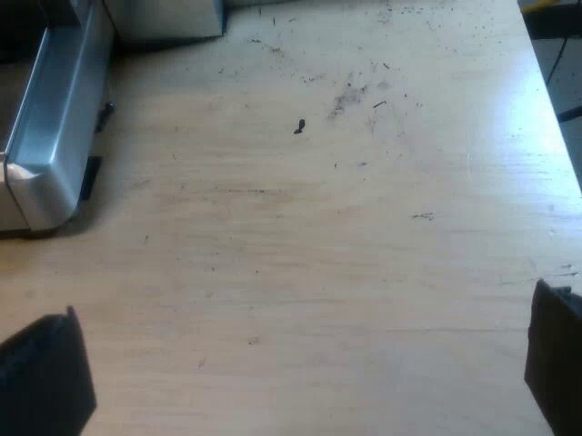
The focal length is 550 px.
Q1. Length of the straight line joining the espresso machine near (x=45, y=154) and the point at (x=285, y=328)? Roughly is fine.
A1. 17 centimeters.

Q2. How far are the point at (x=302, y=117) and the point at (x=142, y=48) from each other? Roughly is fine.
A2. 15 centimeters.

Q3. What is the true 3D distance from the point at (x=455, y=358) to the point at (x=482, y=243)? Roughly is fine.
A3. 7 centimeters.

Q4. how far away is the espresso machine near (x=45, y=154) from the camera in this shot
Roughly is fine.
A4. 31 centimeters.

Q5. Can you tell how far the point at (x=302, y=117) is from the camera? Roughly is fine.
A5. 38 centimeters.

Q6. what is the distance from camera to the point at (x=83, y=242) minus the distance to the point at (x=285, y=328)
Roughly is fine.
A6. 5 centimeters.

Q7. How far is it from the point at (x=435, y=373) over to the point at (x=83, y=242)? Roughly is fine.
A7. 22 centimeters.

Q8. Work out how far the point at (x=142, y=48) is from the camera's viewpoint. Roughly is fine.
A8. 43 centimeters.

